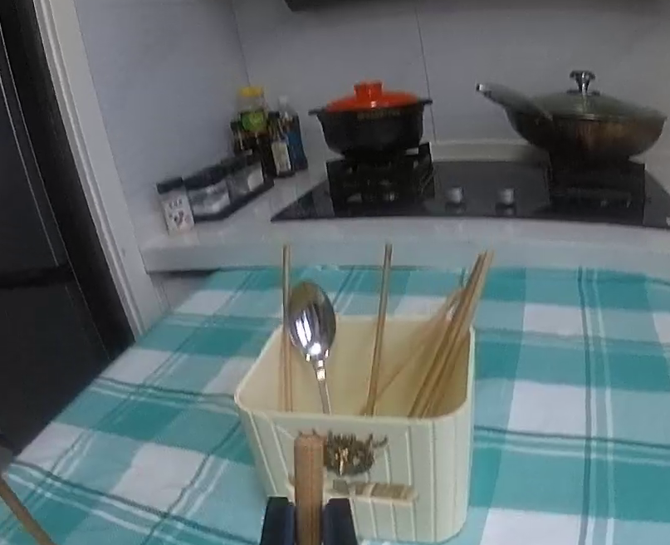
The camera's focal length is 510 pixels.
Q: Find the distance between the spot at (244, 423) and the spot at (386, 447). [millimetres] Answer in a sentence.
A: distance from the spot at (244, 423) to the spot at (386, 447) is roughly 98 millimetres
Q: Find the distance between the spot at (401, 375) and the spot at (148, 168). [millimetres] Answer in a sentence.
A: distance from the spot at (401, 375) to the spot at (148, 168) is roughly 761 millimetres
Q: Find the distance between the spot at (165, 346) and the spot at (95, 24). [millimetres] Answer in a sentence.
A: distance from the spot at (165, 346) to the spot at (95, 24) is roughly 633 millimetres
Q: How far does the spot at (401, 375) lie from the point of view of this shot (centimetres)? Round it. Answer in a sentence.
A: Measured from the camera, the spot at (401, 375) is 39 centimetres away.
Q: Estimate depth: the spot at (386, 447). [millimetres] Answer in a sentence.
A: The z-distance from the camera to the spot at (386, 447) is 300 millimetres.
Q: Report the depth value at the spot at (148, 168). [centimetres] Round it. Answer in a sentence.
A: The camera is separated from the spot at (148, 168) by 96 centimetres.
